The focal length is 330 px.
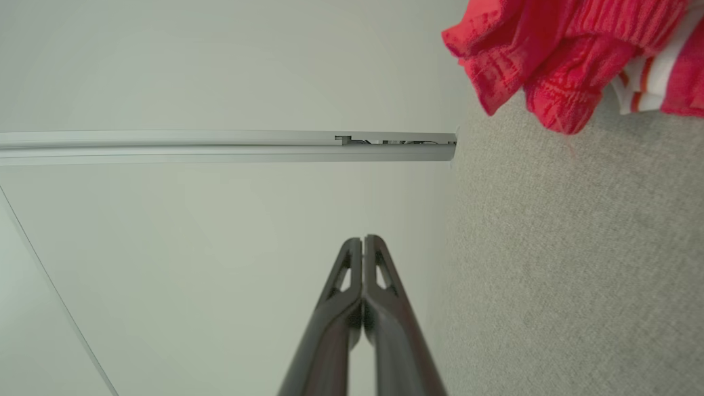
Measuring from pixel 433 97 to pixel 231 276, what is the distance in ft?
2.148

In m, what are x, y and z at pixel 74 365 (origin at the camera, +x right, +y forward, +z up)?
(-0.851, 0.977, -0.510)

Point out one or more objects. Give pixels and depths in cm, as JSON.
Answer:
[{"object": "garment", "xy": [575, 26], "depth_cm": 12.1}]

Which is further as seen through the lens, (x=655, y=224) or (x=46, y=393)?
(x=46, y=393)

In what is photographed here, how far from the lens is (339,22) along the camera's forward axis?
0.635 metres

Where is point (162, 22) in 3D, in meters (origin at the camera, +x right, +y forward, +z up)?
(-0.357, 0.638, 0.329)

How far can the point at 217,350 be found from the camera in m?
0.965

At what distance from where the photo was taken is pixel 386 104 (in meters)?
0.692

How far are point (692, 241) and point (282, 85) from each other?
0.667 meters

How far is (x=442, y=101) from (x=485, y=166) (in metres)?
0.405

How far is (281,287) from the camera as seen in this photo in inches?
34.56

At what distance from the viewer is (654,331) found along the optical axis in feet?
0.443

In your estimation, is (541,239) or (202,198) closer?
(541,239)

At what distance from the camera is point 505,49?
0.134 metres

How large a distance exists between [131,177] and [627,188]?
879 millimetres

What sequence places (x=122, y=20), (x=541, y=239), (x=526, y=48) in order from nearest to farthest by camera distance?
1. (x=526, y=48)
2. (x=541, y=239)
3. (x=122, y=20)

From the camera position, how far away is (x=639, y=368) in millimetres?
140

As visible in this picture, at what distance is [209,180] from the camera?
0.763 metres
